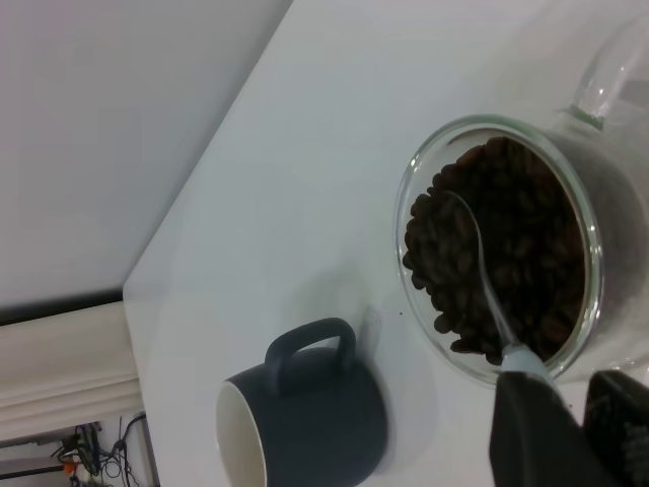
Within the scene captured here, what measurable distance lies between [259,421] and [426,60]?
21.6 centimetres

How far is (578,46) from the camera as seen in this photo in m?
0.247

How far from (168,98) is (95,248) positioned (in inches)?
13.29

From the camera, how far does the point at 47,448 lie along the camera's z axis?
6.771 feet

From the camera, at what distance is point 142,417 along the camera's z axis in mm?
1346

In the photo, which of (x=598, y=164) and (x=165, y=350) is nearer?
(x=598, y=164)

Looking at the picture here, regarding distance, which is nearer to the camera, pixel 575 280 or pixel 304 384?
pixel 575 280

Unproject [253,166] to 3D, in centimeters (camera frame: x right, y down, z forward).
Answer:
(-5.6, -6.9, 51.7)

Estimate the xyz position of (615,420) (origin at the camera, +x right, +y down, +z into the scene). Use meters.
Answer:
(0.054, 0.032, 0.115)

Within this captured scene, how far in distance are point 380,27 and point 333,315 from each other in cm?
19.2

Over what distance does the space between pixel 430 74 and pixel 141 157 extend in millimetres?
365

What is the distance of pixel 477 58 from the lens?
0.960 ft

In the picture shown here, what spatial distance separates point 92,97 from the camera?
0.493 m

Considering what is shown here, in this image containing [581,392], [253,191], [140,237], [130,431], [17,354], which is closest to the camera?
[581,392]

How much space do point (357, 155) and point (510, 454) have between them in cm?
28.9

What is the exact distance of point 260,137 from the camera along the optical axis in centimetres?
49.8

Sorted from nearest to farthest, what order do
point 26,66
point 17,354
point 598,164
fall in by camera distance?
point 598,164, point 26,66, point 17,354

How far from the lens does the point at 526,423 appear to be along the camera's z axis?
102mm

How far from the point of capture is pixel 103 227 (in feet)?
2.424

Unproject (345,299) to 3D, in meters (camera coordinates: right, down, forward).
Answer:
(0.017, 0.034, 0.416)

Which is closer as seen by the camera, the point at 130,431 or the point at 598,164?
the point at 598,164

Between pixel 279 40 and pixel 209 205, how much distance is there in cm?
20.9

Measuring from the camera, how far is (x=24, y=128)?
19.91 inches
